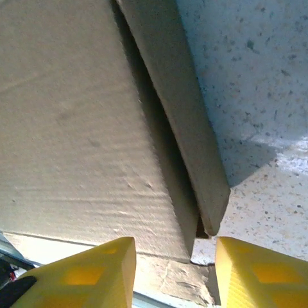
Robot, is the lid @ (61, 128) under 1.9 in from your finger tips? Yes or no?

no

